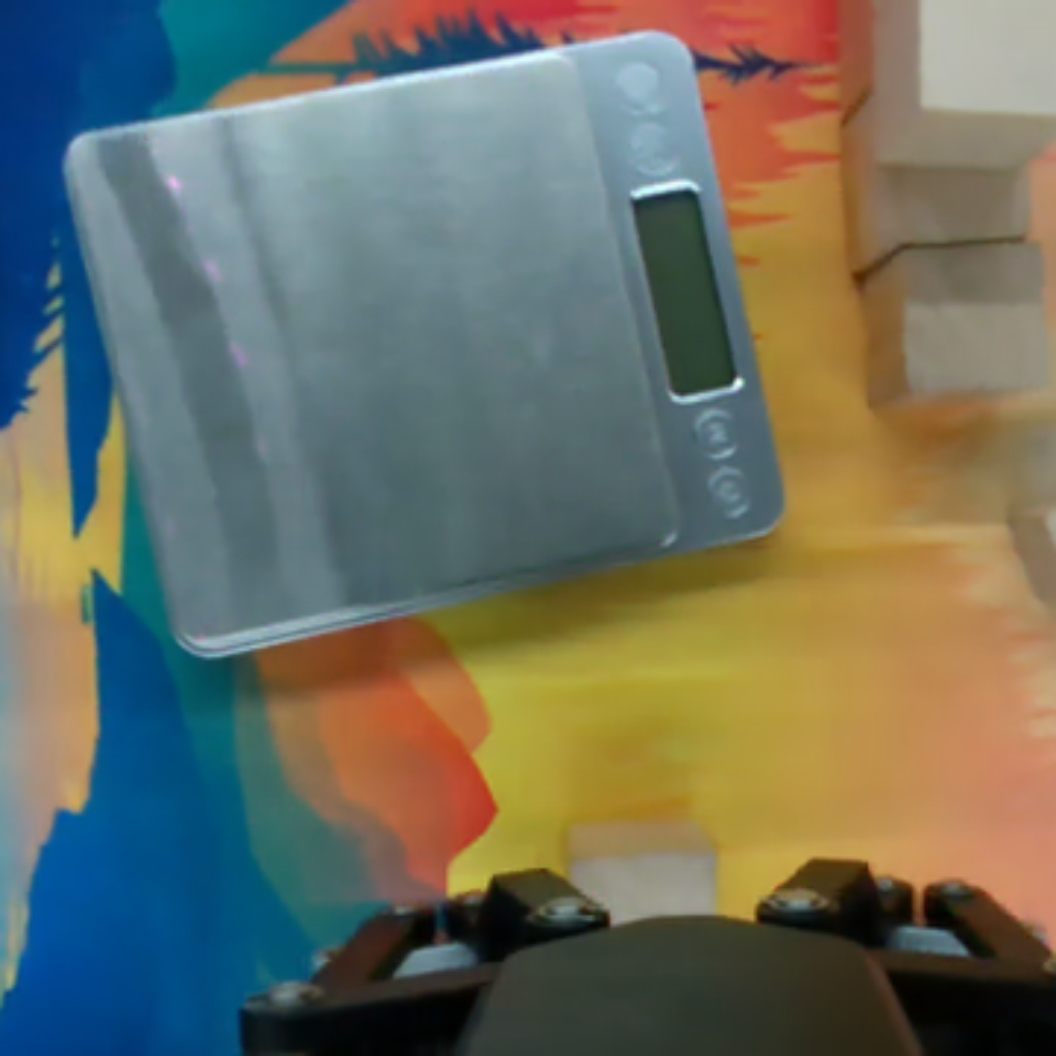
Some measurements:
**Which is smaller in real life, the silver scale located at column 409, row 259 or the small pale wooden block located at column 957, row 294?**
the small pale wooden block

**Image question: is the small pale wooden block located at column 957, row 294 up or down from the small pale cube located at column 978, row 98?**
down

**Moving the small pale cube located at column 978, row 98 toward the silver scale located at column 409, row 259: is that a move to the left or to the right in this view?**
left

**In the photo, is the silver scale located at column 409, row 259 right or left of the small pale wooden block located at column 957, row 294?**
left

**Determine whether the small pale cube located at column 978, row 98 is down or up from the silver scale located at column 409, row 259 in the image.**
up

